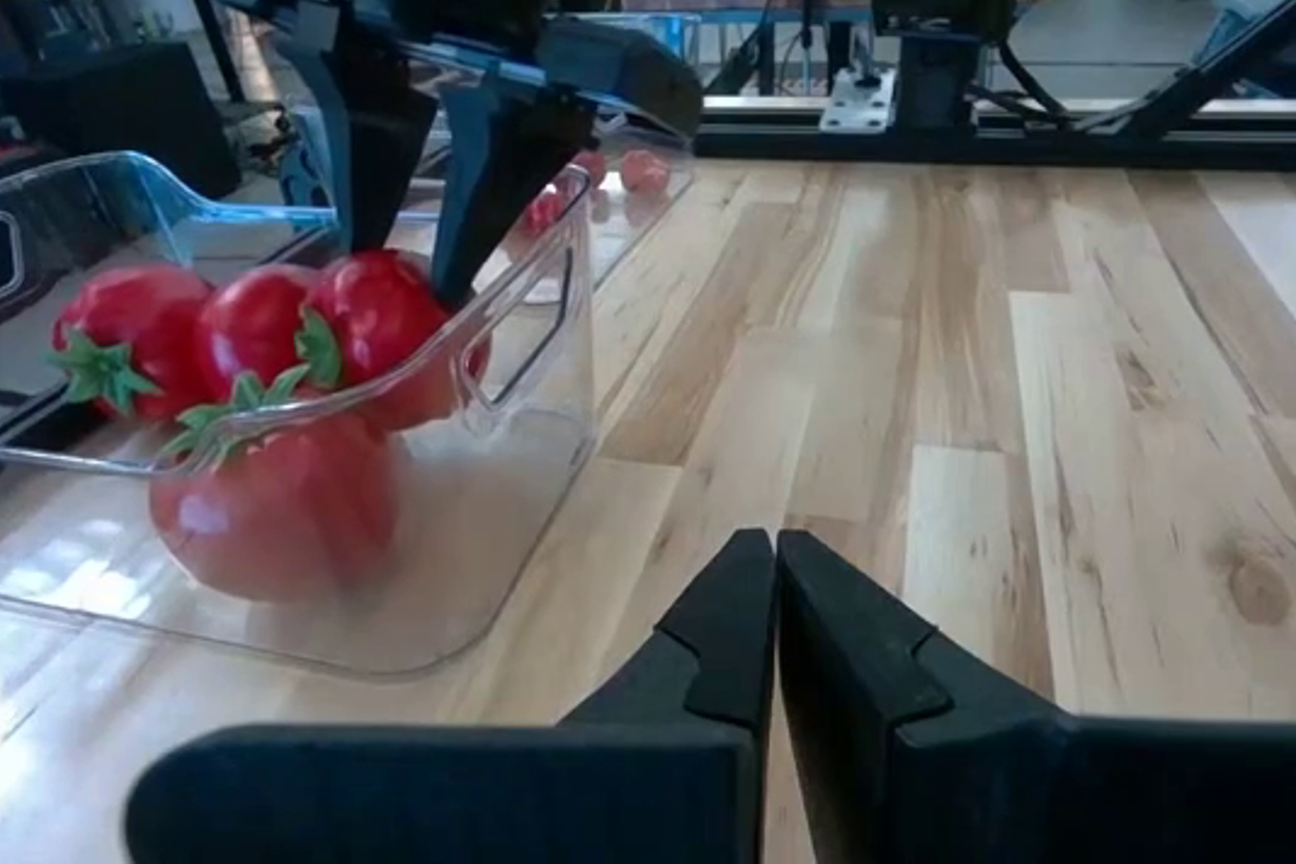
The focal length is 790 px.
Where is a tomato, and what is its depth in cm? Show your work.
Pixel: (127, 321)
Opposite edges: (129, 415), (133, 267)
Span in the image = √((133 − 129)² + (415 − 267)²) = 148 px
Real span ≈ 6.3 cm
Depth = focal length × real span / span in the image = 790 × 6.3 / 148 = 33.6 cm
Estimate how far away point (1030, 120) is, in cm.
57.4
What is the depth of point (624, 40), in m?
0.213
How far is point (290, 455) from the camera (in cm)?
22.8
